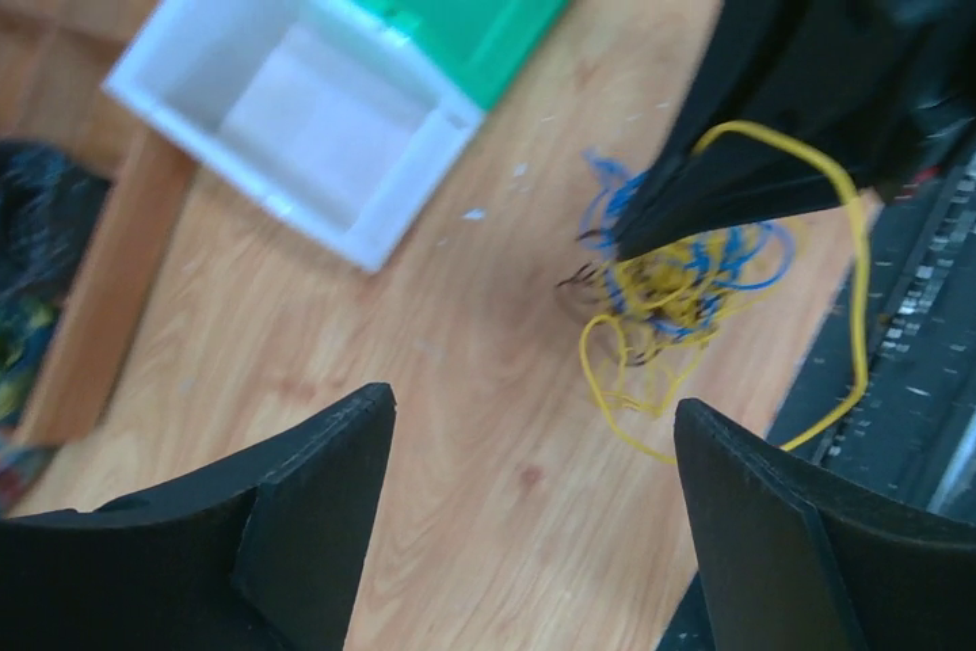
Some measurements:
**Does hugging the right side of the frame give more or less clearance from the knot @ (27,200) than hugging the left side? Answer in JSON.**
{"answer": "more"}

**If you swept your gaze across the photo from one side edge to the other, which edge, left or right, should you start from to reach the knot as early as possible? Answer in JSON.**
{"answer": "left"}

